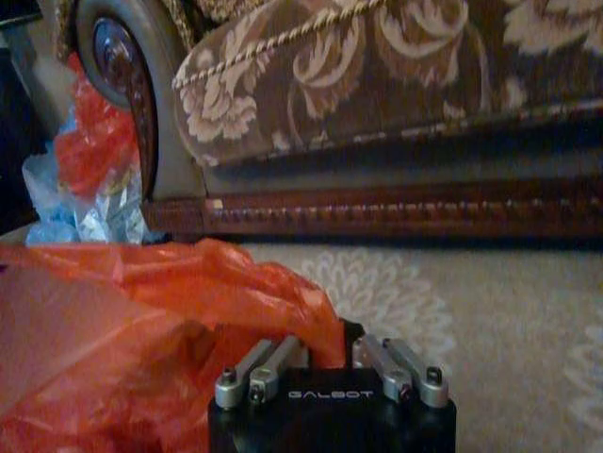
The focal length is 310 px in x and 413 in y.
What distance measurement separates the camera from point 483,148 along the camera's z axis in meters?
0.571

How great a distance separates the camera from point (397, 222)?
2.232 feet

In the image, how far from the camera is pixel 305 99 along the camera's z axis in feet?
1.858

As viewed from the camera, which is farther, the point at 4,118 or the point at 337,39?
the point at 4,118

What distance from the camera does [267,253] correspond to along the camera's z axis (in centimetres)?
90.3

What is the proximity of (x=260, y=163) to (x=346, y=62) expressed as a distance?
1.029 ft

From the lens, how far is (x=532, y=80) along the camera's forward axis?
42.9 cm

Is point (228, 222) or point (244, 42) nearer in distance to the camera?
point (244, 42)

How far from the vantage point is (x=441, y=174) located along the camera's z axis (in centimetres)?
61.9

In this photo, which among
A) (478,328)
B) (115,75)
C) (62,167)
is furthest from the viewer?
(62,167)

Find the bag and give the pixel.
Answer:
(140, 322)

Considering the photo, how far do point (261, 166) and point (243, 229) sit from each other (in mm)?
159

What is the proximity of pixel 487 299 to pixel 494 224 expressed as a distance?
114mm

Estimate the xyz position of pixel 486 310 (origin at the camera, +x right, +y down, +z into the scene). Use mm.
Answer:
(356, 116, 595)

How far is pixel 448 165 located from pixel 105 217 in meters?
0.993

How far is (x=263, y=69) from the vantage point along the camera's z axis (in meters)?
0.583

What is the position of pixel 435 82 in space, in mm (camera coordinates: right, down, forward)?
(205, -175, 477)

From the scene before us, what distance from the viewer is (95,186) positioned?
0.995 metres
